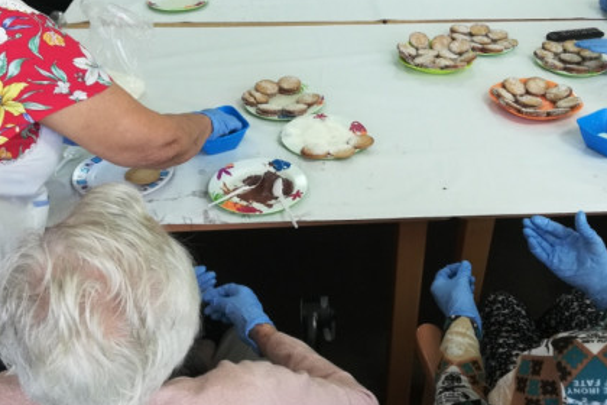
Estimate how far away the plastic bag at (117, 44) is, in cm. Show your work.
Opposite edges: (84, 1), (141, 99)
True size ≈ 32.6 cm
Apparent size = √((141 − 84)² + (99 − 1)²) = 113 px
Focal length ≈ 610 px
Depth = focal length × true size / apparent size = 610 × 32.6 / 113 = 176.0 cm
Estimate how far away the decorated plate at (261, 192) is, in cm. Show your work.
Opposite edges: (207, 187), (307, 187)
True size ≈ 22.1 cm
Apparent size = 307 − 207 = 100 px
Depth = focal length × true size / apparent size = 610 × 22.1 / 100 = 134.8 cm
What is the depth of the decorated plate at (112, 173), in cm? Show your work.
Opposite edges: (71, 175), (172, 176)
True size ≈ 22.8 cm
Apparent size = √((172 − 71)² + (176 − 175)²) = 101 px
Depth = focal length × true size / apparent size = 610 × 22.8 / 101 = 137.7 cm
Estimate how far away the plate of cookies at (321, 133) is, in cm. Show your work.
Opposite edges: (279, 137), (373, 137)
True size ≈ 22.7 cm
Apparent size = 373 − 279 = 94 px
Depth = focal length × true size / apparent size = 610 × 22.7 / 94 = 147.3 cm
